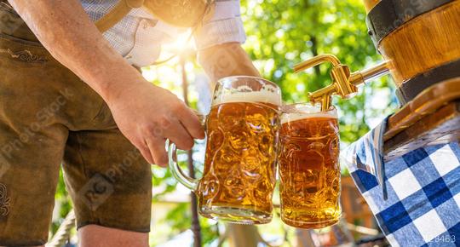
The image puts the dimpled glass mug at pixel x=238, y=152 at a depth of 42 inches.
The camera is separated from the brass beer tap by 45 inches.
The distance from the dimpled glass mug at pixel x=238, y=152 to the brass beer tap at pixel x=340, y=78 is 8 inches.
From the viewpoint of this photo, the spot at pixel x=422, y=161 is 52 inches away.
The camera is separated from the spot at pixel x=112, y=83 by 43 inches.
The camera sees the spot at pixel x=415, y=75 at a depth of 43 inches.
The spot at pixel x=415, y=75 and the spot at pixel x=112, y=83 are 17 inches apart.
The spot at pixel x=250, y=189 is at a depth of 42 inches.
